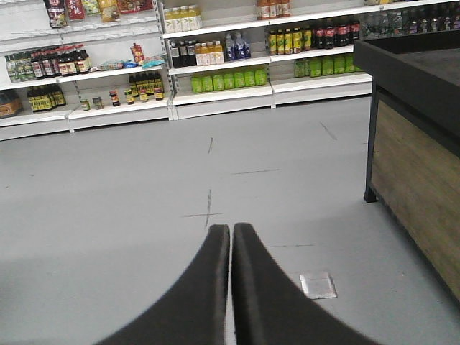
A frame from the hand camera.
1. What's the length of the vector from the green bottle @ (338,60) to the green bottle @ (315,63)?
21.4 cm
